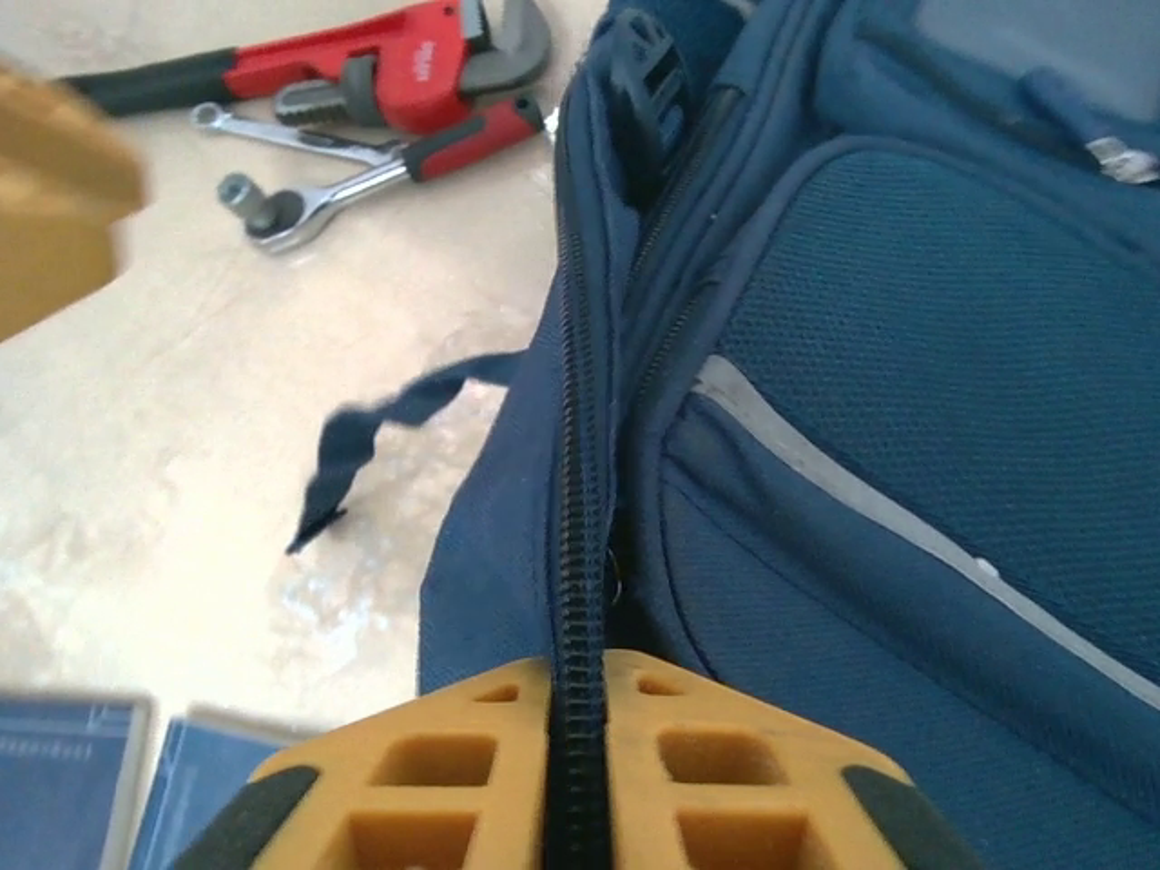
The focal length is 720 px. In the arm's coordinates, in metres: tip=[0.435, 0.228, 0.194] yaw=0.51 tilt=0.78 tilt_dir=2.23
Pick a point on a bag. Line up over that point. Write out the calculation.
Bag: pixel (820, 454)
Where the gripper would land: (580, 688)
Gap right in the picture ≈ 0.049 m
Gap up in the picture ≈ 0.055 m
Picture right, in the arm's axes = (cos(yaw), sin(yaw)) = (cos(0.51), sin(0.51)) = (0.873, 0.488)
Picture up, in the arm's axes = (-sin(yaw), cos(yaw)) = (-0.488, 0.873)
Move = gap right × picture right + gap up × picture up = 0.049 × (0.873, 0.488) + 0.055 × (-0.488, 0.873) = (0.016, 0.072) m
Goal = tip + move = (0.435, 0.228) + (0.016, 0.072) = (0.451, 0.300) m
Distance to move = √(0.016² + 0.072²) = 0.074 m
Lined up before the move (within 0.02 m)? 0.074 ≥ 0.02, so no
